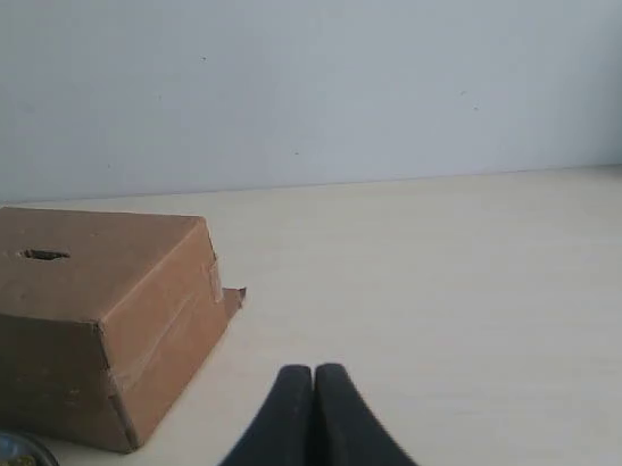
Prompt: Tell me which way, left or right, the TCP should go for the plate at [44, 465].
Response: Left

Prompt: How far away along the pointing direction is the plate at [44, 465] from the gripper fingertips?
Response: 17 cm

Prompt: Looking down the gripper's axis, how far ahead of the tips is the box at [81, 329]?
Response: 18 cm

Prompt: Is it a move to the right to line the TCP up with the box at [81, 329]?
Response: No

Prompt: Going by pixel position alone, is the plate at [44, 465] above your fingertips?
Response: No

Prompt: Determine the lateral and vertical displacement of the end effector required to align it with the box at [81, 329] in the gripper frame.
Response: 12 cm to the left; 7 cm down

